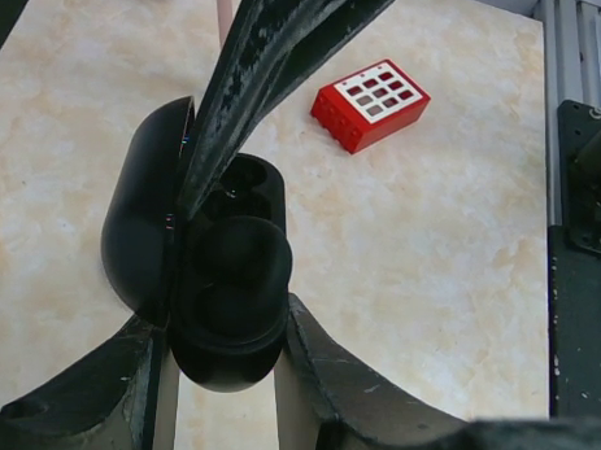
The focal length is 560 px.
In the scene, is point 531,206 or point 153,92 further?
point 531,206

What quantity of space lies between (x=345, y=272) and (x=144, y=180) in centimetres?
38.3

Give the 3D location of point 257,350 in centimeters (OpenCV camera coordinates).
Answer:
(-0.8, 2.4, 10.6)

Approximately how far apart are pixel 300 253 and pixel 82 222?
18.3cm

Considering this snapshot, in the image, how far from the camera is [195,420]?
383mm

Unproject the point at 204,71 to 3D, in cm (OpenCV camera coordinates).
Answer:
(-9.9, -15.6, 56.5)

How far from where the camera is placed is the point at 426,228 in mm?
528

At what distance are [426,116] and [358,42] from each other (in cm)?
11.9

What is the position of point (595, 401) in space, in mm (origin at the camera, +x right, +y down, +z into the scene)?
(230, 140, 473)

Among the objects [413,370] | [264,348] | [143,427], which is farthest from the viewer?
[413,370]

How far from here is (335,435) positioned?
0.206 ft

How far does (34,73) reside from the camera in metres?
0.510

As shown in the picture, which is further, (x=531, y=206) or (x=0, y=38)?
(x=531, y=206)

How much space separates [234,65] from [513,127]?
0.591 m

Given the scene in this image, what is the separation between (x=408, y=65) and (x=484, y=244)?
231 mm

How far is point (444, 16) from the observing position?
717 millimetres

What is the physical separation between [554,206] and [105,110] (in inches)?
17.37

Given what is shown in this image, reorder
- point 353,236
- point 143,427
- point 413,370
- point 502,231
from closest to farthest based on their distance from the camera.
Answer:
point 143,427 < point 413,370 < point 353,236 < point 502,231

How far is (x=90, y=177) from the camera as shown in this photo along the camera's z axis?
1.525 ft

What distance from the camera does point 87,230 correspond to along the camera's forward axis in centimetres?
43.8

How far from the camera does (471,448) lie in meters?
0.035

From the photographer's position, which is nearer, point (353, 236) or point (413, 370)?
point (413, 370)

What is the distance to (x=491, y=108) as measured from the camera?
643 millimetres
